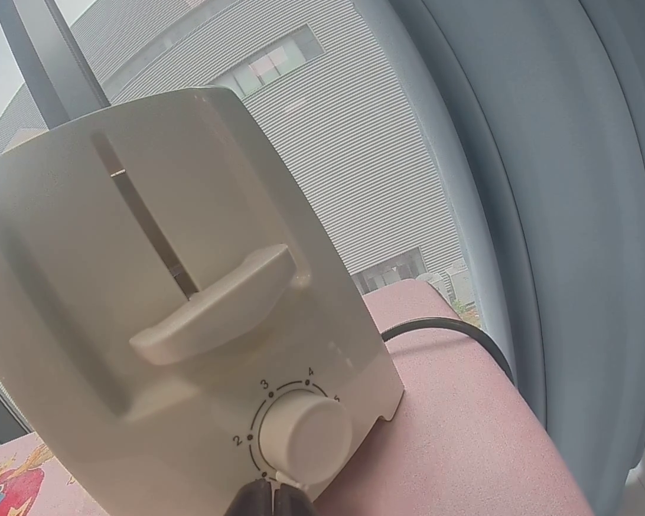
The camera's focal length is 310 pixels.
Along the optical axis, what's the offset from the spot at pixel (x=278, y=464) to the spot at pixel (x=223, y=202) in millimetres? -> 23 mm.
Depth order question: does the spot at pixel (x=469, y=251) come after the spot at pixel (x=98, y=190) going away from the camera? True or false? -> True.
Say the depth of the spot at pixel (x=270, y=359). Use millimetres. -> 91 mm.
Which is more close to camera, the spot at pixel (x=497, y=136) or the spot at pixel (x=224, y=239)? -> The spot at pixel (x=224, y=239).
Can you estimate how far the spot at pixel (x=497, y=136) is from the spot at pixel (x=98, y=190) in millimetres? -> 415 mm.
